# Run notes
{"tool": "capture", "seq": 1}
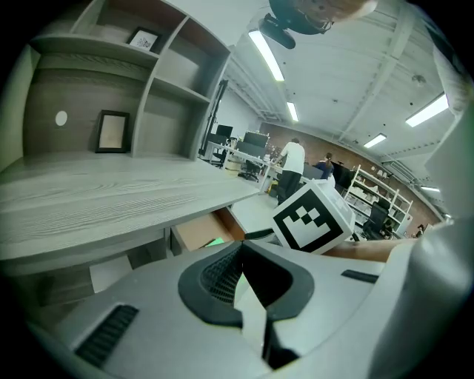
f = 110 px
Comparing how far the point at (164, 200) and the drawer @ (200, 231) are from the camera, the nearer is the point at (164, 200).
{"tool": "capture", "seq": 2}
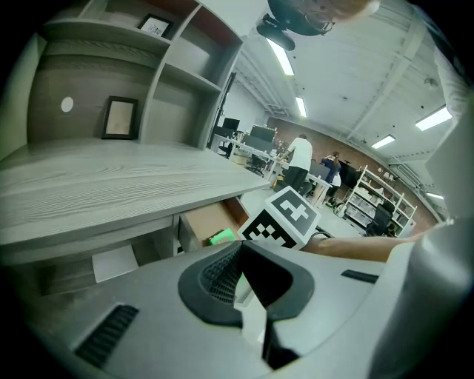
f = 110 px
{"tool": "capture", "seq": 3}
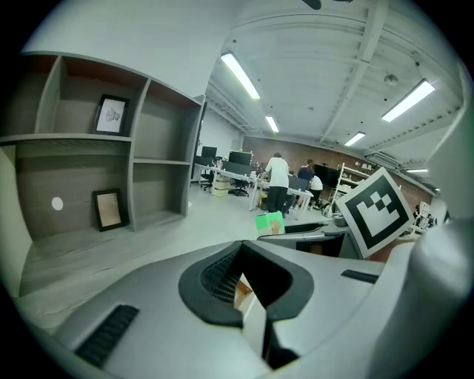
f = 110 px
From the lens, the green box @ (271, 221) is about 165 millimetres away.
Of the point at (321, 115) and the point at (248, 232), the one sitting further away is the point at (321, 115).
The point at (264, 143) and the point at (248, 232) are 4094 millimetres apart.
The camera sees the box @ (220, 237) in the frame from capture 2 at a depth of 263 millimetres.
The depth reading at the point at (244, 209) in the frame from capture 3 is 2533 millimetres.
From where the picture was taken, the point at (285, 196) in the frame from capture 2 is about 133 millimetres away.
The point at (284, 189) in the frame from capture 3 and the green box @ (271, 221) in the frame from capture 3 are 1870 millimetres apart.
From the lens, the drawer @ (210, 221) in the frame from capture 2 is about 297 millimetres away.
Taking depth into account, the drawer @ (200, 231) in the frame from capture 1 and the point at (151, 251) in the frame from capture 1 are 224 millimetres apart.
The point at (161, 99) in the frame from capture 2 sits 319 millimetres from the camera.
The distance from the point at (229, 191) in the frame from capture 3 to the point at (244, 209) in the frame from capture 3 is 1207 millimetres.
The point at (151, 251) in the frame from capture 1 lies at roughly 304 millimetres from the camera.
